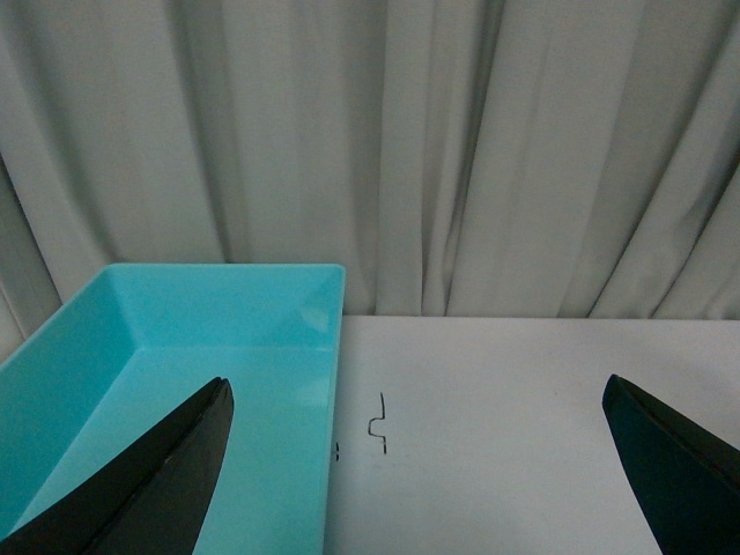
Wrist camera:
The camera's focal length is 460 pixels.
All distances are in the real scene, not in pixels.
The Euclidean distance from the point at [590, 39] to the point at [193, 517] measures 0.438 meters.
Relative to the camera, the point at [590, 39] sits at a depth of 0.377 meters.
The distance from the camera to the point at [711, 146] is 0.428 meters.
